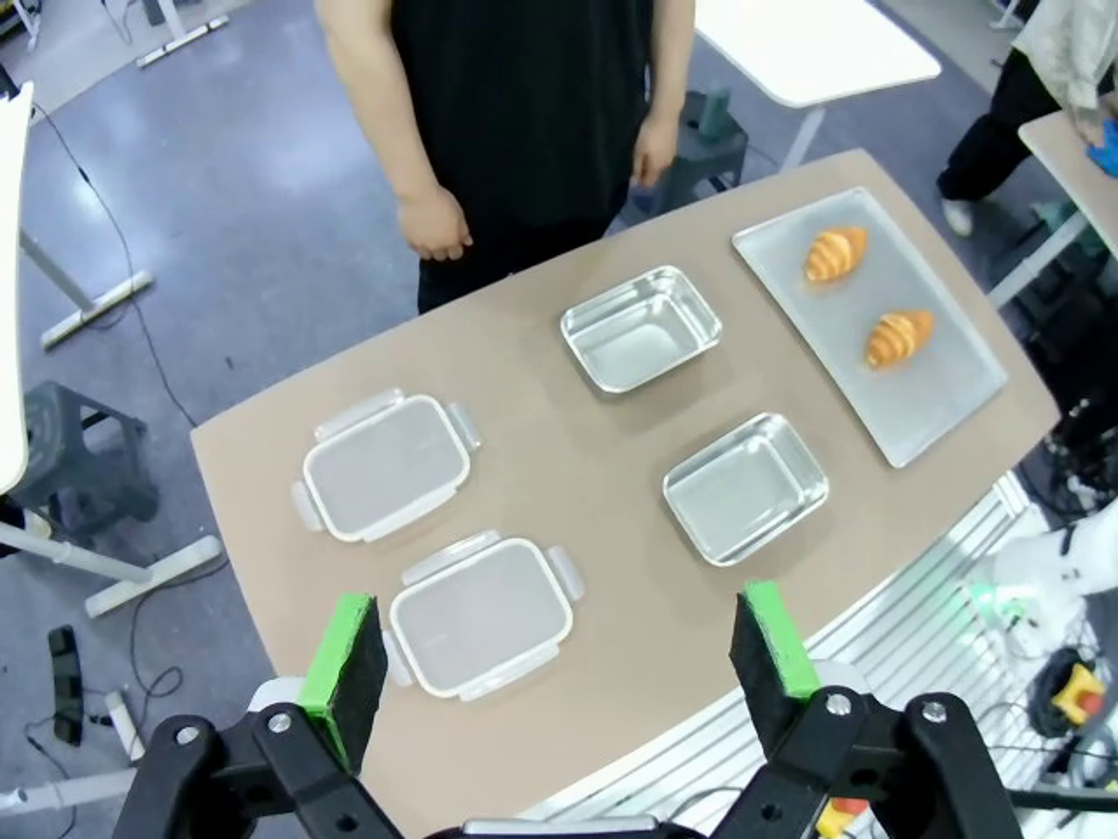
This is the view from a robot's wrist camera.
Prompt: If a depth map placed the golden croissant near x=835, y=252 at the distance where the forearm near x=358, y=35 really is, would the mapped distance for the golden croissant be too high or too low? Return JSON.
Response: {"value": "too low"}

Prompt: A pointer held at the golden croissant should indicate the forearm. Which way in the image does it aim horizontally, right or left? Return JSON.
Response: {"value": "left"}

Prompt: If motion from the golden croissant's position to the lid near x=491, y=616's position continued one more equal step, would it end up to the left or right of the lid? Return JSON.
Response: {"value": "left"}

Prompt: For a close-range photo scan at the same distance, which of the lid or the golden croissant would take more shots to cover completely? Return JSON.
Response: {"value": "the lid"}

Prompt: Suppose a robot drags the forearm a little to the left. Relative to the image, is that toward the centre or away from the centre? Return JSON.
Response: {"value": "away from the centre"}

